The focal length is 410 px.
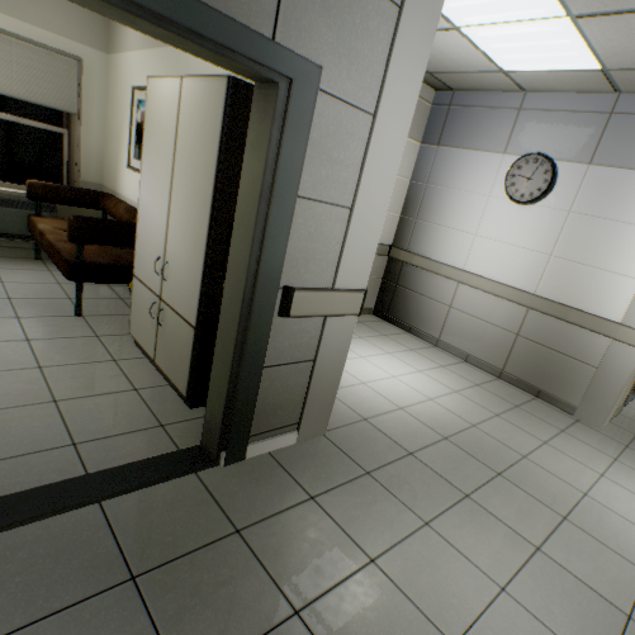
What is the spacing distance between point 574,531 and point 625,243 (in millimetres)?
3050

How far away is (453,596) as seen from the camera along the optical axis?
1897 mm

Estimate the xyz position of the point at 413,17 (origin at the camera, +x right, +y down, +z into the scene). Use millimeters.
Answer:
(499, -1521, 2143)

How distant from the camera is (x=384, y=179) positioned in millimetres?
2431

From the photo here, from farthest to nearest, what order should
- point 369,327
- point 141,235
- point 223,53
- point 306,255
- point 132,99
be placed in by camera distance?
1. point 369,327
2. point 132,99
3. point 141,235
4. point 306,255
5. point 223,53

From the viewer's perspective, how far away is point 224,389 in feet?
7.56

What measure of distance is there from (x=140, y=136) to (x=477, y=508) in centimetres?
510

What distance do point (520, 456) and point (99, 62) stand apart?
6.72m

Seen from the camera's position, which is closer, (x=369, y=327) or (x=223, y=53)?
(x=223, y=53)

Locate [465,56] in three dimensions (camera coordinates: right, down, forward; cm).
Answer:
(155, -269, 431)

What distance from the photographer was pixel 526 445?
3.54 meters

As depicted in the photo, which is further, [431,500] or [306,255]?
[431,500]

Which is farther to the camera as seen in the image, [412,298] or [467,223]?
[412,298]

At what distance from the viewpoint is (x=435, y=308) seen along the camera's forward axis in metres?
5.77

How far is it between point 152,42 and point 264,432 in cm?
432

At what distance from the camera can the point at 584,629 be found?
186 cm

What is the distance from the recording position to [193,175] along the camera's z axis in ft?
8.71

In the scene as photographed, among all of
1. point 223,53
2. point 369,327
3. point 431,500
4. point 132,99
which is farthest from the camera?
point 369,327

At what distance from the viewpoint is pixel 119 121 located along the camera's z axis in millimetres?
5410

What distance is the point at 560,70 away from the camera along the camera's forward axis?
4.02 meters

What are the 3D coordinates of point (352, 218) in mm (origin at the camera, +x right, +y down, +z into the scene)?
(214, -566, 2387)

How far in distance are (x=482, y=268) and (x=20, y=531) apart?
5.14m

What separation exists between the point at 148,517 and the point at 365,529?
1.14 metres
